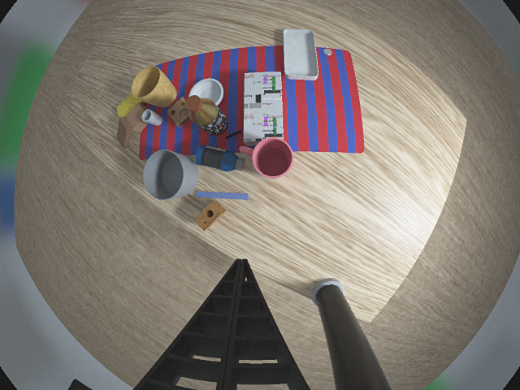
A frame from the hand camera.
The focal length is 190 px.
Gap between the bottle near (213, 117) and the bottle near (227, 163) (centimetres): 3 centimeters
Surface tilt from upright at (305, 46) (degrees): 90°
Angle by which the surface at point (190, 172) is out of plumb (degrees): 1°
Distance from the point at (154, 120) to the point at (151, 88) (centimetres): 11 centimeters
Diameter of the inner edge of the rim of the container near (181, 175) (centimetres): 11 centimeters
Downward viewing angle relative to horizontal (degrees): 84°
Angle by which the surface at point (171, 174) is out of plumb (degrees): 90°
